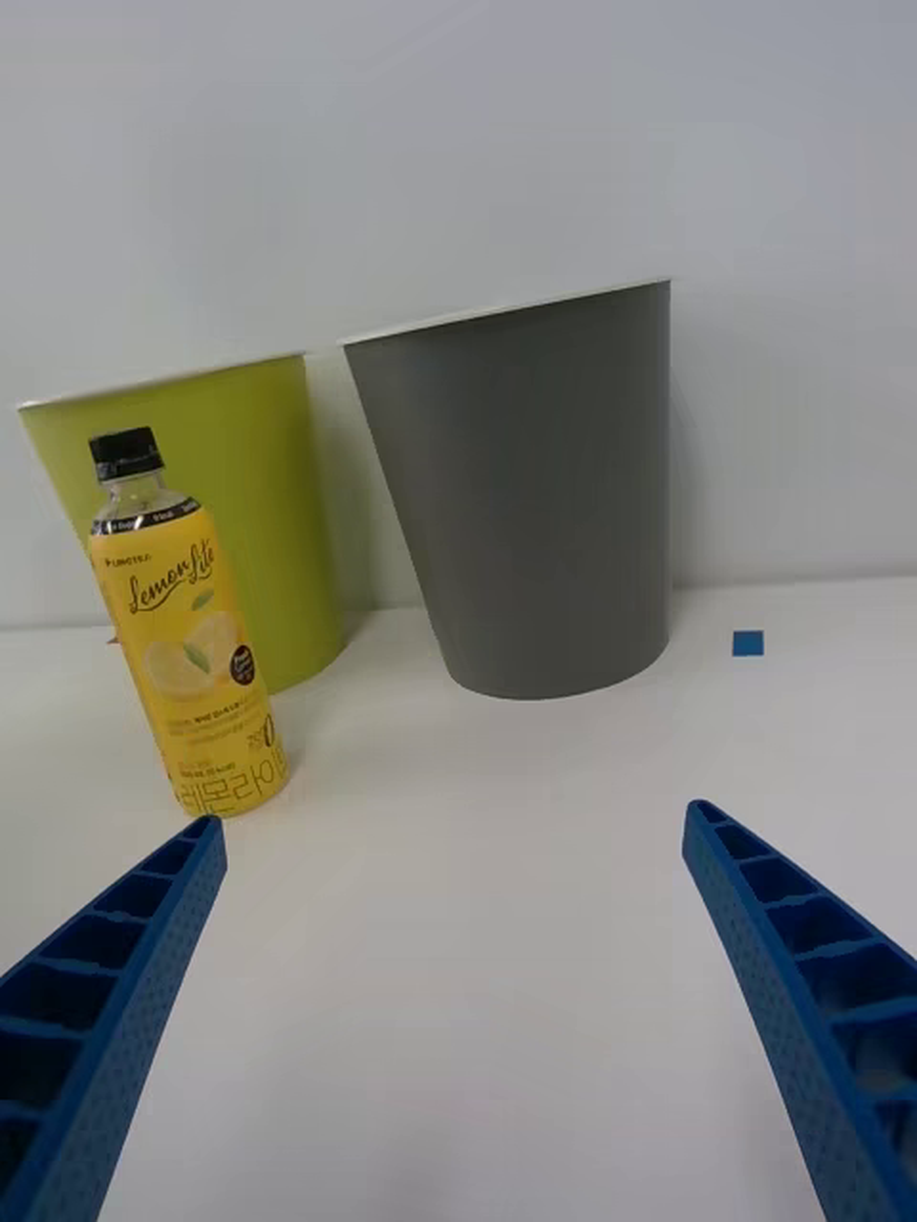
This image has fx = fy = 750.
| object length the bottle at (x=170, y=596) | 20.4 cm |
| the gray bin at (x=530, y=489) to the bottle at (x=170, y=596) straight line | 19.6 cm |
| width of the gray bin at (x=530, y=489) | 16.7 cm |
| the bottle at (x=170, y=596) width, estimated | 5.9 cm |
